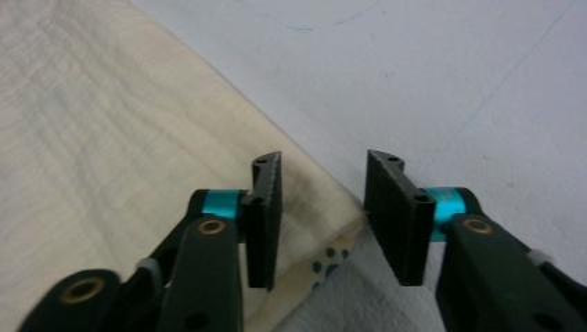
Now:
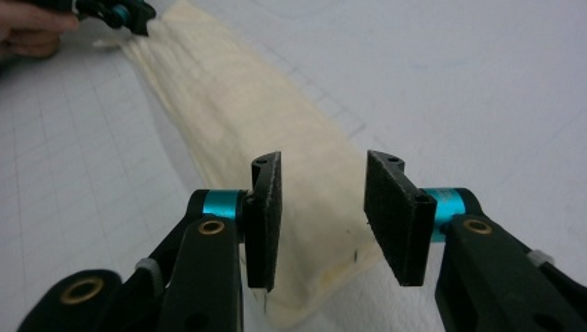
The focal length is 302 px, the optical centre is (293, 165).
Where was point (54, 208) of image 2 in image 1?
out of view
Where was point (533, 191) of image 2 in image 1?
hidden
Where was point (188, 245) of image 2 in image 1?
on the gripper
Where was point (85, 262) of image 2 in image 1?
out of view
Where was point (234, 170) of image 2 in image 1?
[43, 221]
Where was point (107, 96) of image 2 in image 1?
out of view
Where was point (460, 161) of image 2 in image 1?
[346, 173]
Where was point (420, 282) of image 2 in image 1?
on the gripper
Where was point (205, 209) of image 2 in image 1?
on the gripper
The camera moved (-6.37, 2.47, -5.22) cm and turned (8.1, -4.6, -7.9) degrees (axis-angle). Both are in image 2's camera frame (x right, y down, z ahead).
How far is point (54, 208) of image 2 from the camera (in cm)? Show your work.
Match in image 1: out of view, so can't triangulate
Estimated depth ≈ 19.5 cm
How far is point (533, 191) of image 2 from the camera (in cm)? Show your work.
Match in image 1: hidden, so can't triangulate
Estimated depth ≈ 14.7 cm
